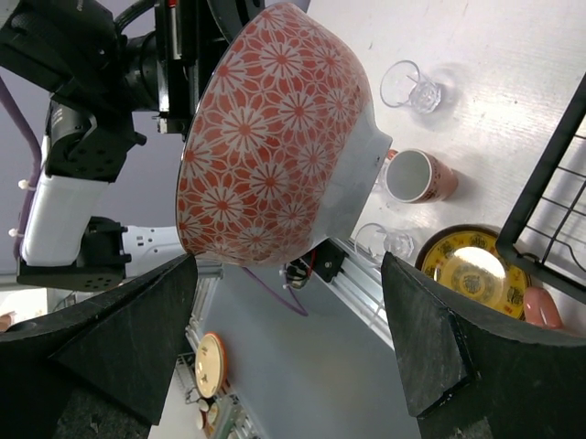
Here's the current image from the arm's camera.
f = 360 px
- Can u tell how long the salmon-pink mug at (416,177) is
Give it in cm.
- 9.4 centimetres.
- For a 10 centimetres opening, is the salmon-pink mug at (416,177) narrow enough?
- Yes.
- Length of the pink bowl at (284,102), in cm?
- 9.1 centimetres.
